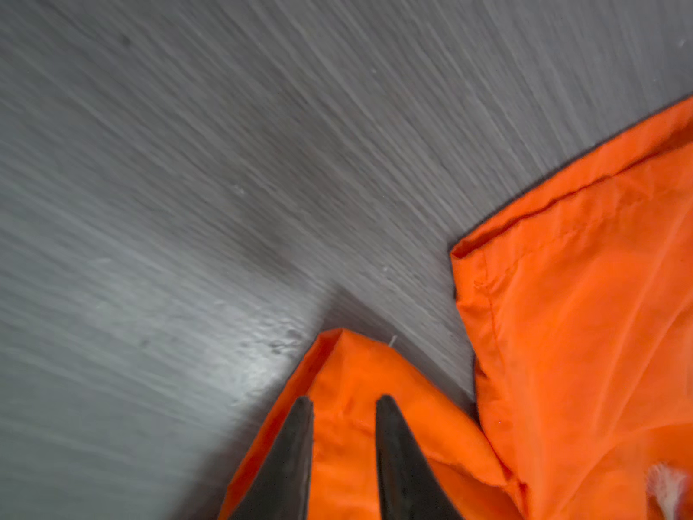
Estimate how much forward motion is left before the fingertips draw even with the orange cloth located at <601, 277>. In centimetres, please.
8.5
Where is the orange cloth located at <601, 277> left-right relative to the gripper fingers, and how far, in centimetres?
right 15.8
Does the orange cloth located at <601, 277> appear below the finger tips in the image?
no
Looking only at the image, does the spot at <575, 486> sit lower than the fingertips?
yes
